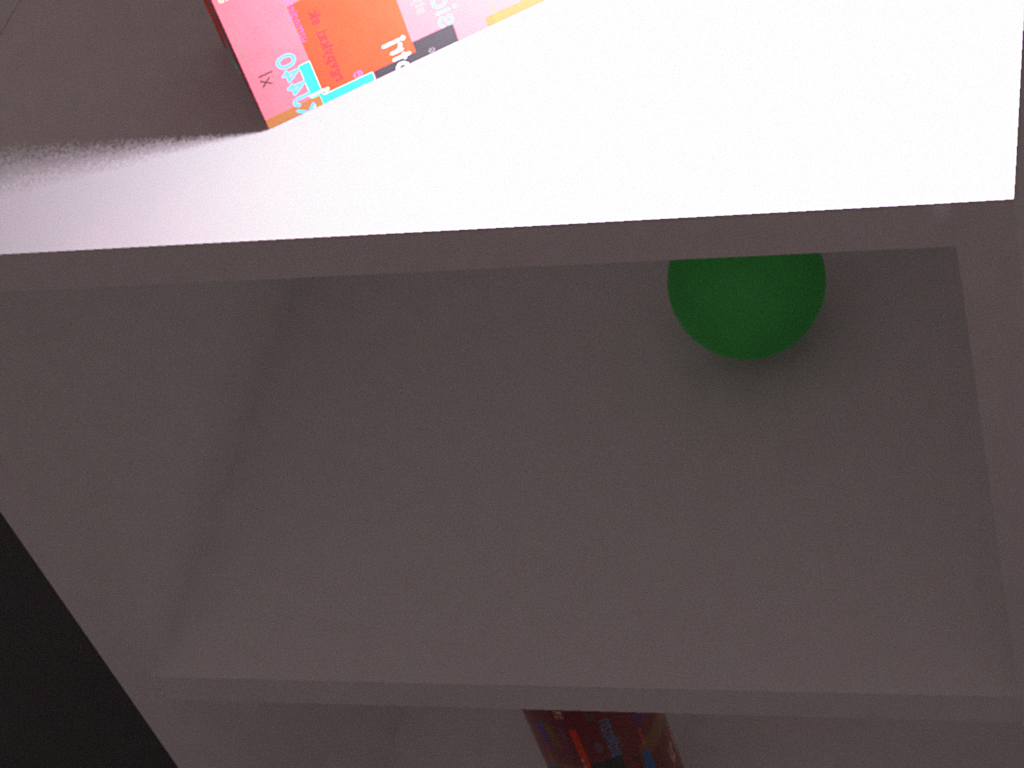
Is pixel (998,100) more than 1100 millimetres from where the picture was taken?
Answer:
no
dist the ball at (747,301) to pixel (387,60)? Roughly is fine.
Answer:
191 millimetres
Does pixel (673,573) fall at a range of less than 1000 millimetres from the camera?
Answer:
yes
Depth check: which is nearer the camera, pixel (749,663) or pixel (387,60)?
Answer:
pixel (387,60)
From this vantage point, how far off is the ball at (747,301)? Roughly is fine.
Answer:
690 millimetres
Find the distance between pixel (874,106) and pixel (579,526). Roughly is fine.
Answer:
245 millimetres
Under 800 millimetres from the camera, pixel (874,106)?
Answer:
yes
